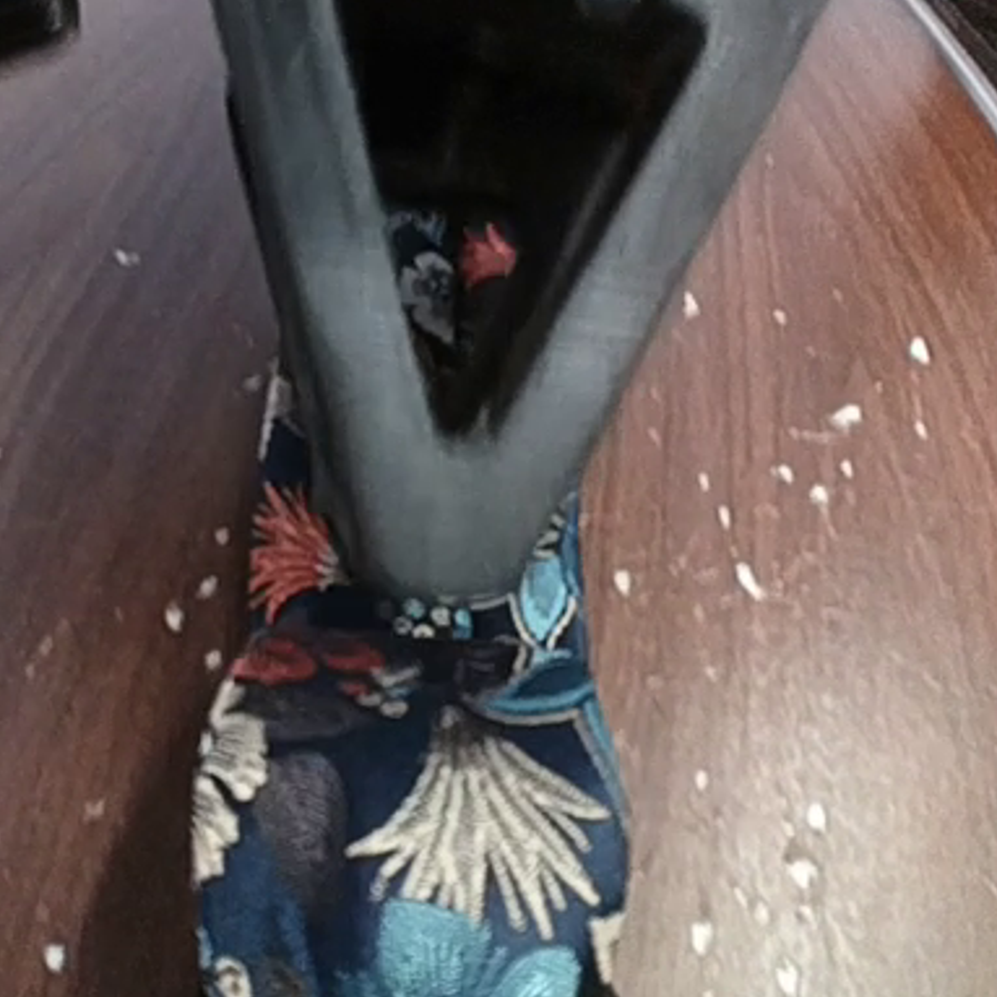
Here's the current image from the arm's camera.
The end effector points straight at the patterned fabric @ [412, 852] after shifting 0.1 cm to the right and 3.5 cm up.
